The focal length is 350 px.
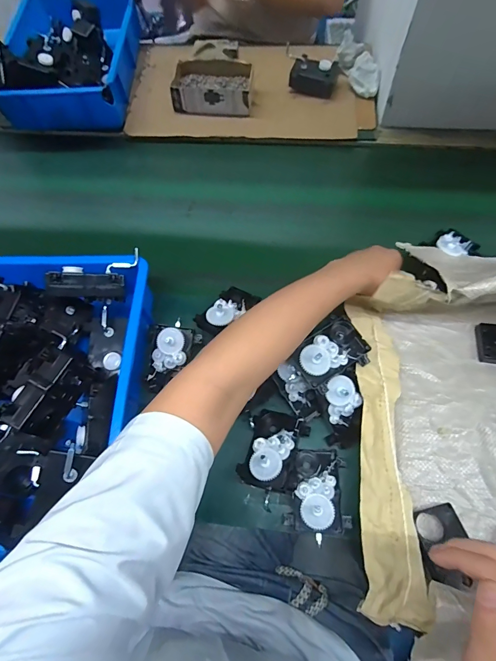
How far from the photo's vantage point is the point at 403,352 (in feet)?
1.796

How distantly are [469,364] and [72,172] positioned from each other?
2.925 ft

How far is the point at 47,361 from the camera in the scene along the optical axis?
42.9 cm

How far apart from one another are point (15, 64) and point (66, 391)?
2.460 ft

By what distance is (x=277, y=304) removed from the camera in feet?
1.255

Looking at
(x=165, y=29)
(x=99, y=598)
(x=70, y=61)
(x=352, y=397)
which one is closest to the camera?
(x=99, y=598)

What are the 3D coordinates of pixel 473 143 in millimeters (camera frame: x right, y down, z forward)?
(480, -400, 755)

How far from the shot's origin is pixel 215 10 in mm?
1006

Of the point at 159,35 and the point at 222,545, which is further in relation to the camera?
the point at 159,35

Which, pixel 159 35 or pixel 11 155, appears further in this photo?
pixel 159 35

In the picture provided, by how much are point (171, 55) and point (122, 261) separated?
0.704 metres

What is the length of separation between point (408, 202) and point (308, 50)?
476mm

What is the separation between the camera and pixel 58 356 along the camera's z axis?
435mm

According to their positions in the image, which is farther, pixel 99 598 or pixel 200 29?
pixel 200 29

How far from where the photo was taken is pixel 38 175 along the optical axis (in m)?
0.826

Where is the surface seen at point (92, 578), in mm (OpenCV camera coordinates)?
(-89, 142, 203)

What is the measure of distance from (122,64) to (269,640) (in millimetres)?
1146

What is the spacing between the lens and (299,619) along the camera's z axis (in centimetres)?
48.1

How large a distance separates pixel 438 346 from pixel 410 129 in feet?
1.776

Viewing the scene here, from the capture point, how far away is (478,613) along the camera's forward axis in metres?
0.252

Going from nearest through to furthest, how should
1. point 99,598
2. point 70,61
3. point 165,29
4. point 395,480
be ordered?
point 99,598 < point 395,480 < point 70,61 < point 165,29

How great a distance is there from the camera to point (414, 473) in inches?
19.01

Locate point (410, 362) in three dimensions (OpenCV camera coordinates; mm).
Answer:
(250, 49, 543)
